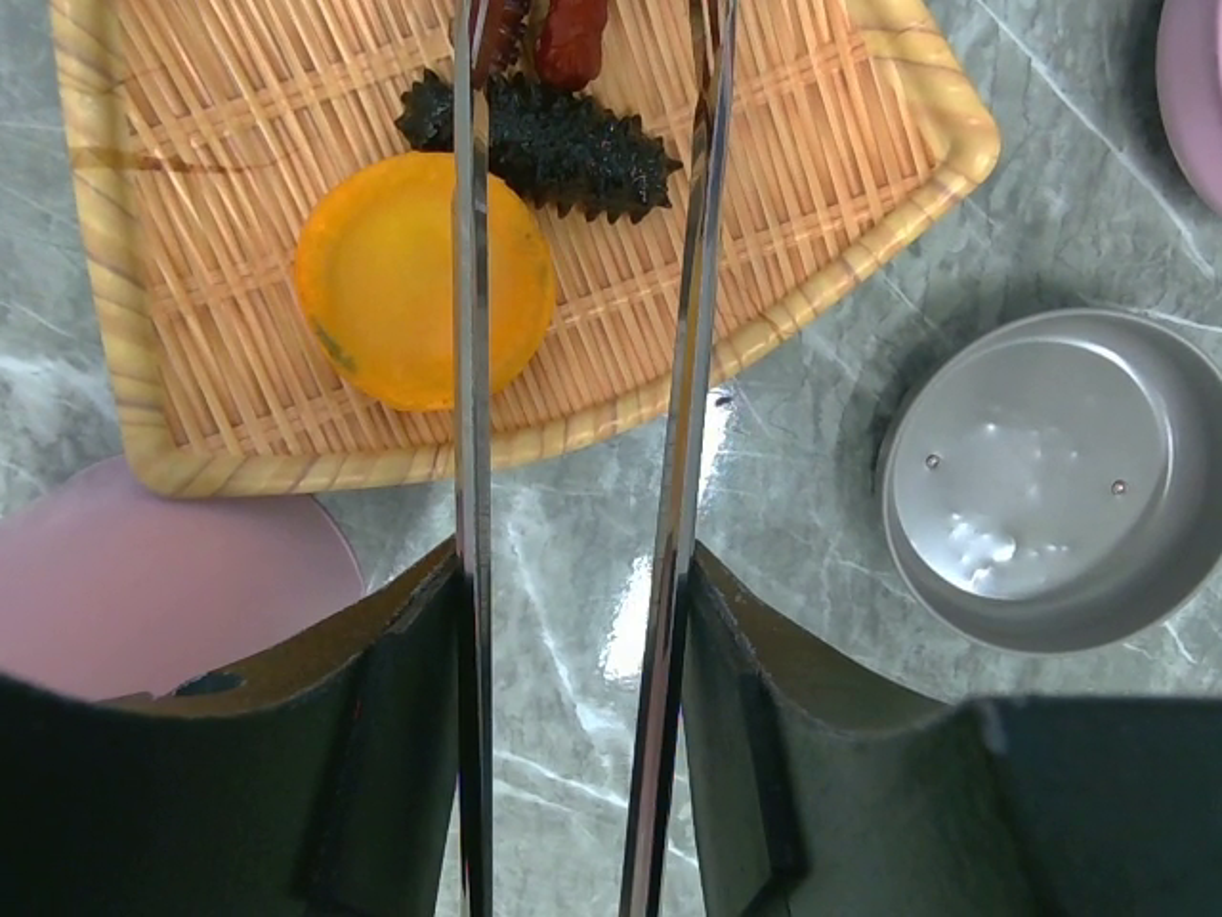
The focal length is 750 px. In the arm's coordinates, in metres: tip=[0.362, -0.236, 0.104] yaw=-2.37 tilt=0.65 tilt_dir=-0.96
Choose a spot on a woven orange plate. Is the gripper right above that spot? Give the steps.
Woven orange plate: pixel (842, 228)
Where the gripper would land: (561, 467)
Gap right in the picture ≈ 0.077 m
Gap up in the picture ≈ 0.066 m
Picture right, in the arm's axes = (cos(yaw), sin(yaw)) = (cos(-2.37), sin(-2.37)) = (-0.717, -0.697)
Picture up, in the arm's axes = (-sin(yaw), cos(yaw)) = (0.697, -0.717)
Move = gap right × picture right + gap up × picture up = 0.077 × (-0.717, -0.697) + 0.066 × (0.697, -0.717) = (-0.009, -0.101) m
Goal = tip + move = (0.362, -0.236) + (-0.009, -0.101) = (0.353, -0.337) m
Length of the move = √((-0.009)² + (-0.101)²) = 0.101 m
Lined up (within 0.02 m)? 0.101 ≥ 0.02, so no
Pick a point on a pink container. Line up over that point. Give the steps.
Pink container: pixel (153, 583)
Where the gripper would land: (561, 467)
Gap right in the picture ≈ -0.089 m
Gap up in the picture ≈ -0.010 m
Picture right, in the arm's axes = (cos(yaw), sin(yaw)) = (cos(-2.37), sin(-2.37)) = (-0.717, -0.697)
Picture up, in the arm's axes = (-sin(yaw), cos(yaw)) = (0.697, -0.717)
Move = gap right × picture right + gap up × picture up = -0.089 × (-0.717, -0.697) + (-0.010) × (0.697, -0.717) = (0.057, 0.069) m
Goal = tip + move = (0.362, -0.236) + (0.057, 0.069) = (0.419, -0.167) m
Length of the move = √(0.057² + 0.069²) = 0.089 m
Already lined up (within 0.02 m)? 0.089 ≥ 0.02, so no
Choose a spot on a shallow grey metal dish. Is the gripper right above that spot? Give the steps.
Shallow grey metal dish: pixel (1049, 478)
Where the gripper would land: (561, 467)
Gap right in the picture ≈ 0.167 m
Gap up in the picture ≈ -0.012 m
Picture right, in the arm's axes = (cos(yaw), sin(yaw)) = (cos(-2.37), sin(-2.37)) = (-0.717, -0.697)
Picture up, in the arm's axes = (-sin(yaw), cos(yaw)) = (0.697, -0.717)
Move = gap right × picture right + gap up × picture up = 0.167 × (-0.717, -0.697) + (-0.012) × (0.697, -0.717) = (-0.128, -0.108) m
Goal = tip + move = (0.362, -0.236) + (-0.128, -0.108) = (0.234, -0.344) m
Length of the move = √((-0.128)² + (-0.108)²) = 0.167 m
Lined up (within 0.02 m)? 0.167 ≥ 0.02, so no
